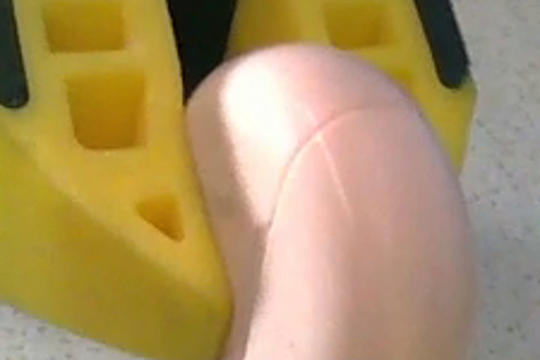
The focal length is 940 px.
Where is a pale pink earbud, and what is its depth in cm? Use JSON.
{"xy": [330, 186], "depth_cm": 9.3}
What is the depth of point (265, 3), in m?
0.14
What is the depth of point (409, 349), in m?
0.09
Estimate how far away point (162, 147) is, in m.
0.11
